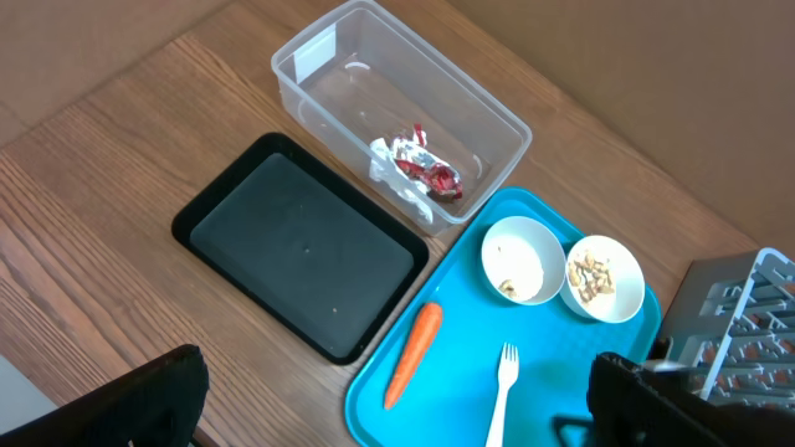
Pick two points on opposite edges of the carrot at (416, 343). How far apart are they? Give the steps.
Physical size ≈ 13.6 cm
Opposite edges: (385, 408), (436, 304)
Apparent size = √((436 - 385)² + (408 - 304)²) = 116 px
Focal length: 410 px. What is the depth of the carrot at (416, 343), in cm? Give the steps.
Depth = focal length × physical size / apparent size = 410 × 13.6 / 116 = 48.1 cm
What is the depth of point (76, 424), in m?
0.06
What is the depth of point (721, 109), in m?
0.58
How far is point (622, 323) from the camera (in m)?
0.58
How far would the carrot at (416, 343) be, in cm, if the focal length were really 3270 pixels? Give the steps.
Depth = focal length × physical size / apparent size = 3270 × 13.6 / 116 = 383.4 cm
